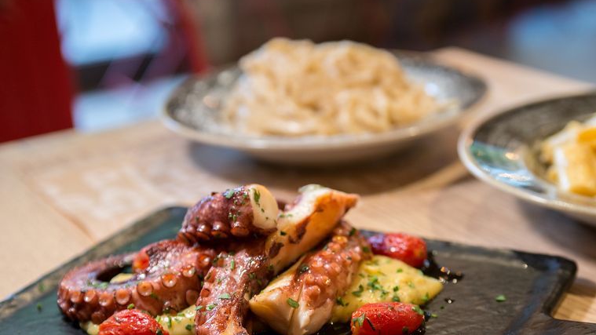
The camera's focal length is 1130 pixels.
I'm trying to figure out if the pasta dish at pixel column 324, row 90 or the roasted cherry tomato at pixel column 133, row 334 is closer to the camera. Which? roasted cherry tomato
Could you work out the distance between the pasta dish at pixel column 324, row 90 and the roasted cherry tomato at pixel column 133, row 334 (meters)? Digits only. 0.359
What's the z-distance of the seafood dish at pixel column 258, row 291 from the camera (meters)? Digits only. 0.588
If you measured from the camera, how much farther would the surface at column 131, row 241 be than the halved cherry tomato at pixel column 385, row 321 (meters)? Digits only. 0.138
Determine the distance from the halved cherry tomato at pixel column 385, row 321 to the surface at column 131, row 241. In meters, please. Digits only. 0.213
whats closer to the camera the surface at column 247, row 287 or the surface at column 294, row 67 surface at column 247, row 287
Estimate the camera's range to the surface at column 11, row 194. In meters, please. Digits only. 0.837
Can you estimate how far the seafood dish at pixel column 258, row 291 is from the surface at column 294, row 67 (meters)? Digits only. 0.341
